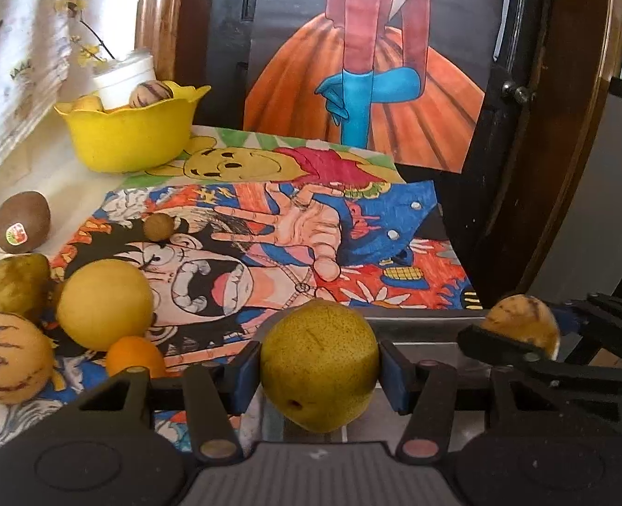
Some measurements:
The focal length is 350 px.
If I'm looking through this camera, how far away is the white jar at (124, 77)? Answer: 33.0 centimeters.
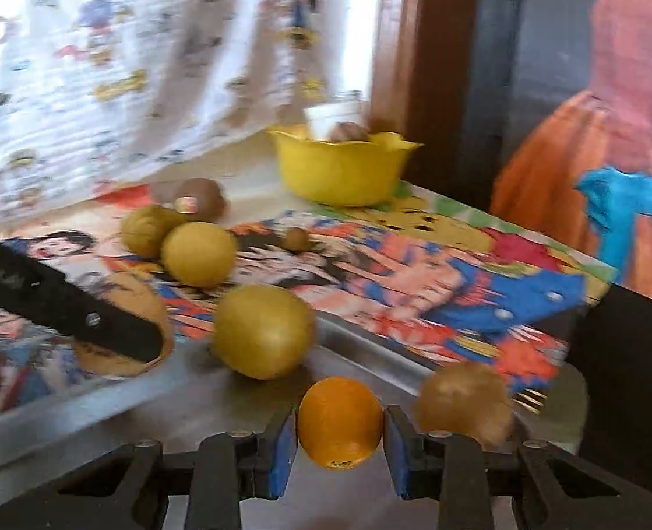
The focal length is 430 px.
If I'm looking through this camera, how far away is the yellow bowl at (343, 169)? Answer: 55.0 centimeters.
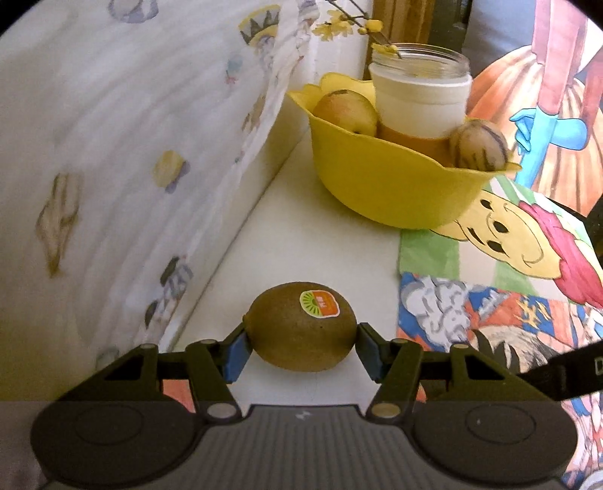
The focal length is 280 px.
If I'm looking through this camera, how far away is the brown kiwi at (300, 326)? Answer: 12.4 centimeters.
